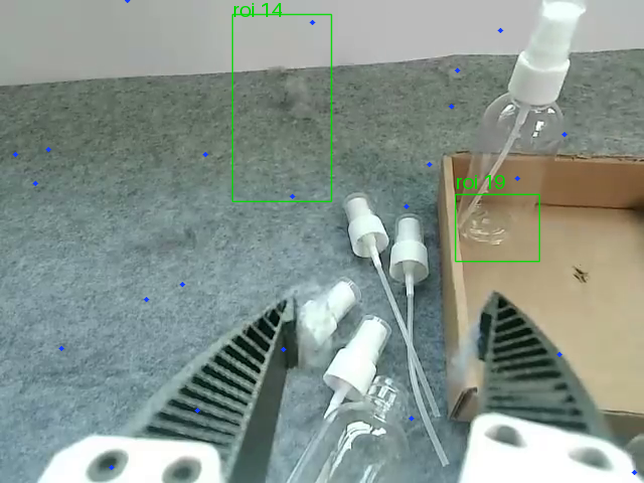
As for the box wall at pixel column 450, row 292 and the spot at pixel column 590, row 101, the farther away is the spot at pixel column 590, row 101.
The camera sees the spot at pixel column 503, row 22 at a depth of 399 mm.
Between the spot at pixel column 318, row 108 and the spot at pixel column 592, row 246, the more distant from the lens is the spot at pixel column 318, row 108.
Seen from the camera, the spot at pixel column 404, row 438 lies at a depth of 219 mm.
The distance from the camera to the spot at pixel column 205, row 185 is 331 mm.
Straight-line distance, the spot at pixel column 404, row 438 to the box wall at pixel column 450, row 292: 76 mm.
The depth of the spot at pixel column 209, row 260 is 289 mm.
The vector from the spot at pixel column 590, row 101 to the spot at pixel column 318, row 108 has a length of 222 mm.
